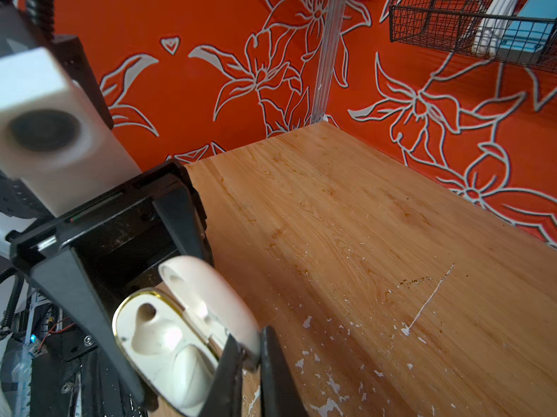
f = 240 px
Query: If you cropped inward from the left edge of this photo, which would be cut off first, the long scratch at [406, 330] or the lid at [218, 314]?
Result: The lid.
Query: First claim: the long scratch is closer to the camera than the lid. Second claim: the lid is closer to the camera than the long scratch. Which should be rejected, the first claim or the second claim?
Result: The first claim.
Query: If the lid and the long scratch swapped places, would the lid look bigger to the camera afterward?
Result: No.
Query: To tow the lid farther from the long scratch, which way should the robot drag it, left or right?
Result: Left.
